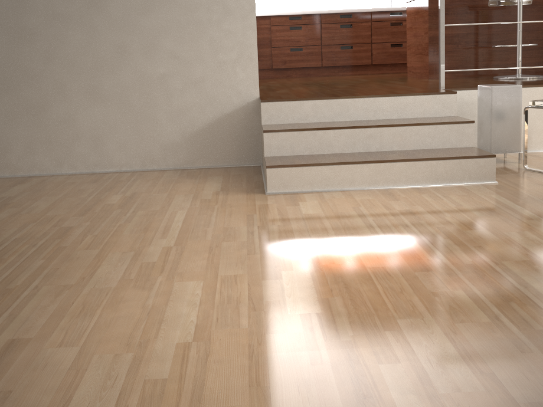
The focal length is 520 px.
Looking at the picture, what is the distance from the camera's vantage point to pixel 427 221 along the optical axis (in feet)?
7.23

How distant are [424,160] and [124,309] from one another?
5.79 ft

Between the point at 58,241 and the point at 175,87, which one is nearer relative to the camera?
the point at 58,241

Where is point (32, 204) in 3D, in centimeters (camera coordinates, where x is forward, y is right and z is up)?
(268, -123, -1)

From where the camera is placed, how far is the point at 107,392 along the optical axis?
1189 mm

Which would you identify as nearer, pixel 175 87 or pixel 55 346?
pixel 55 346

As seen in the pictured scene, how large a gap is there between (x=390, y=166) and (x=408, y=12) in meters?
2.92

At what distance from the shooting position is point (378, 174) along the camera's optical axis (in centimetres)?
272

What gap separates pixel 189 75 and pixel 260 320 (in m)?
2.17

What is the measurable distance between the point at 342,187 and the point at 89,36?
1.86 metres

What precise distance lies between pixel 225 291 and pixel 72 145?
2.15 meters

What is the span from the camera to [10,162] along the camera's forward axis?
11.0 ft

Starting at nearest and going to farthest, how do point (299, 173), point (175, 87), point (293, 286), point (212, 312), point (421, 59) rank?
1. point (212, 312)
2. point (293, 286)
3. point (299, 173)
4. point (175, 87)
5. point (421, 59)

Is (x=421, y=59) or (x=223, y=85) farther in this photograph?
(x=421, y=59)

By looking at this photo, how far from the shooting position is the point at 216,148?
3.39 m

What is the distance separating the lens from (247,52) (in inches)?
127

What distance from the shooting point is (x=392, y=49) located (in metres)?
6.15

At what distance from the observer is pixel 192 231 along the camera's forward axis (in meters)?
2.19

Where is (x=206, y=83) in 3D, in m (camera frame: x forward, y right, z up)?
(3.27, -0.42, 0.77)

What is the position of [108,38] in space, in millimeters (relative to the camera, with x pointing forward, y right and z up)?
(3159, -1039, 1044)

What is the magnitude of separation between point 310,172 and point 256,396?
1.65 metres

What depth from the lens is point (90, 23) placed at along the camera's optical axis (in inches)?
123

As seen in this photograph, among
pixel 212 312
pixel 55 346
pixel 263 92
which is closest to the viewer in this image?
pixel 55 346
